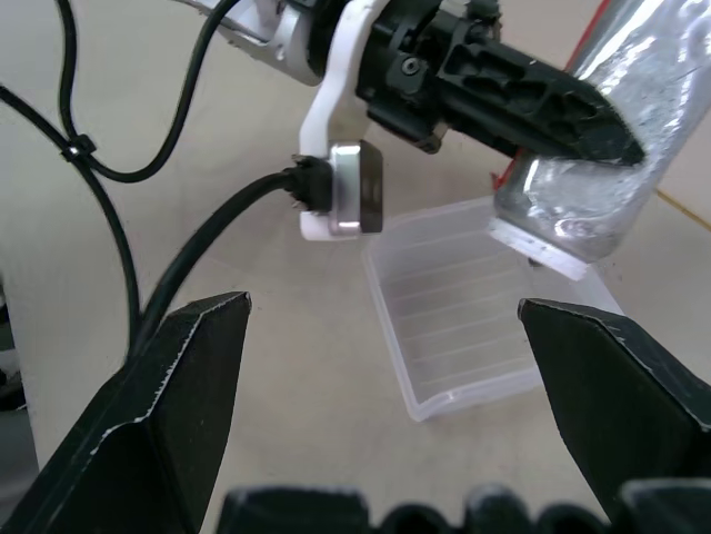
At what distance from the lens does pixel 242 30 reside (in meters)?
0.183

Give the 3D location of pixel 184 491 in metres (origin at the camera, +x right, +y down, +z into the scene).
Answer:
(-0.025, 0.034, 0.064)

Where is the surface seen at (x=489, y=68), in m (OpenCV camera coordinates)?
(0.047, -0.066, 0.144)

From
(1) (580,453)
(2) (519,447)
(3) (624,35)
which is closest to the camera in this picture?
(1) (580,453)

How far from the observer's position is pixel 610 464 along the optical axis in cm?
7.2

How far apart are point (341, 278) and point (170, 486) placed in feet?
0.667

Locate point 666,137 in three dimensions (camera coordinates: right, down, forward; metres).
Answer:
(0.103, -0.042, 0.139)

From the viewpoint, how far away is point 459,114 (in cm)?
15.9

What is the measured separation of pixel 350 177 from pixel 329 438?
130mm

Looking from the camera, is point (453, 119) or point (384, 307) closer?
point (453, 119)

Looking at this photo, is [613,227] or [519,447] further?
[519,447]

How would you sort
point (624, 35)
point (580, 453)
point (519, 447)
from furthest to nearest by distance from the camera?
point (519, 447) > point (624, 35) > point (580, 453)

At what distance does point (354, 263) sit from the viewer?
0.268m

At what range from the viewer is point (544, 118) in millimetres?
140

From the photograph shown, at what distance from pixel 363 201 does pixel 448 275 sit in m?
0.114

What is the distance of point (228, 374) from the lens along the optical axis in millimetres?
87

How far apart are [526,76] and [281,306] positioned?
172mm

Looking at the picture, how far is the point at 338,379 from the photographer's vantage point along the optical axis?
0.230m

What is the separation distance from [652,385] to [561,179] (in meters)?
0.102

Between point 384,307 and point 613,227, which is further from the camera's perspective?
point 384,307

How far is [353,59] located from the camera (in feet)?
0.507

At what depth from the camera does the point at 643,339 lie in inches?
2.75

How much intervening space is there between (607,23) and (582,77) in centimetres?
1.9
